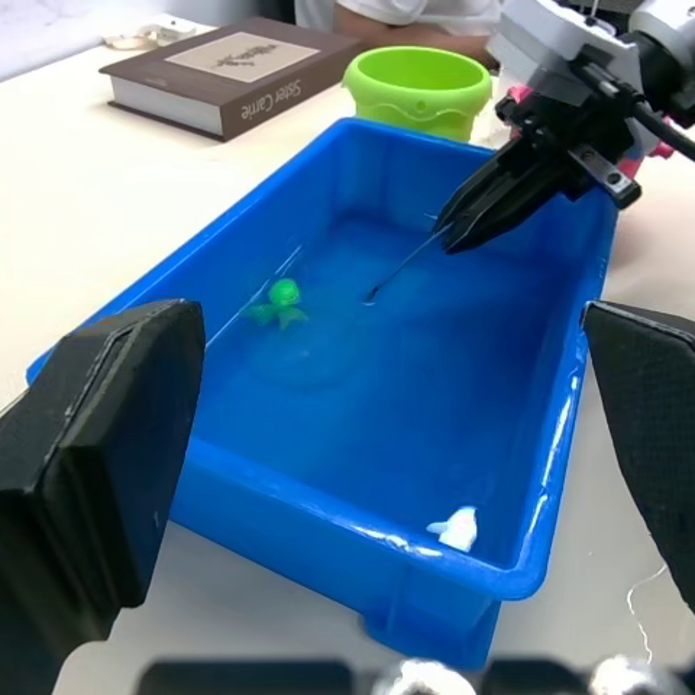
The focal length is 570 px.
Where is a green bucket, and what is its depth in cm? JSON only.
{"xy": [401, 94], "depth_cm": 38.2}
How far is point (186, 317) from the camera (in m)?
0.087
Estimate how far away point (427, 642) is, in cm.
20.2
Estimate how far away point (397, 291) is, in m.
0.343
